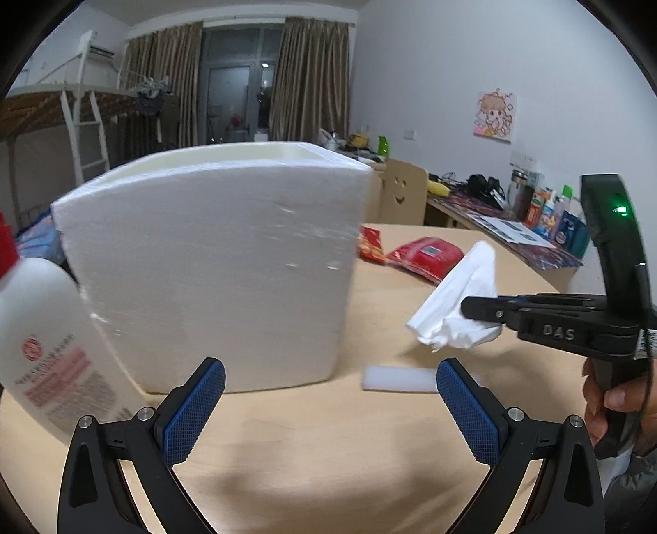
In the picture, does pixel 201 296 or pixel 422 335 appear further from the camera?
pixel 422 335

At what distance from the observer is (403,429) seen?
6.42 inches

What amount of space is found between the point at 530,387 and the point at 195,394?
0.29 m

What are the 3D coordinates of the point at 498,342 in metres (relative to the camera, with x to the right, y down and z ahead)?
(0.200, 0.067, 0.248)

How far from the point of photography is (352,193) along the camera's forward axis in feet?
0.36

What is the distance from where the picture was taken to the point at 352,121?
9.505ft

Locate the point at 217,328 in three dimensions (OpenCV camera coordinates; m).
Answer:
(-0.065, 0.025, 0.134)

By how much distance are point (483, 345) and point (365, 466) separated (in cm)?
19.0

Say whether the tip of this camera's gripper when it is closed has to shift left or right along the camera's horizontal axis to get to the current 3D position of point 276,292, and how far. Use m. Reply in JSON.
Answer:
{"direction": "left", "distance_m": 0.028}

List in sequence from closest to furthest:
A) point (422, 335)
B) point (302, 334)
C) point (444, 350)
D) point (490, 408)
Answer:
point (490, 408)
point (302, 334)
point (422, 335)
point (444, 350)

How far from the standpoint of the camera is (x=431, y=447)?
149 mm

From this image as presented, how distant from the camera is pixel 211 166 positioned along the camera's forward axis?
0.09 m

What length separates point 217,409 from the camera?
6.31 inches

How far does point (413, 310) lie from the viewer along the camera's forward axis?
28.6 cm

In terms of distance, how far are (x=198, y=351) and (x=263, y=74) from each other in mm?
3889

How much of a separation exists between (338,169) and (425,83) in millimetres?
2153

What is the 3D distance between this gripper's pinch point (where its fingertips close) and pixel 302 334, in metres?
0.03

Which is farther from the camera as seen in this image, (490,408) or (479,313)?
(479,313)

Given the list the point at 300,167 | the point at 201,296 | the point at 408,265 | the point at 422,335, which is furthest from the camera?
the point at 408,265

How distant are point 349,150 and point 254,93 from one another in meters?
1.76

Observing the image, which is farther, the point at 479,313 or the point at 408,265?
the point at 408,265

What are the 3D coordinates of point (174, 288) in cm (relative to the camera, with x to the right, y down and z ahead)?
(-8.0, 0.1, 11.2)

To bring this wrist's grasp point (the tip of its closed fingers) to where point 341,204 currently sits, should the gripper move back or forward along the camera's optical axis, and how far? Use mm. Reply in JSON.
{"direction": "back", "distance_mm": 18}

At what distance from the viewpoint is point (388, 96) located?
1.96 meters

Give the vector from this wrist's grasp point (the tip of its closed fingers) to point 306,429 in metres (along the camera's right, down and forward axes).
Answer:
(-0.017, 0.067, 0.029)

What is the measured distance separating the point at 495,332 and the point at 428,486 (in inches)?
4.81

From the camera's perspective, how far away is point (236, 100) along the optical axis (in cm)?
263.7
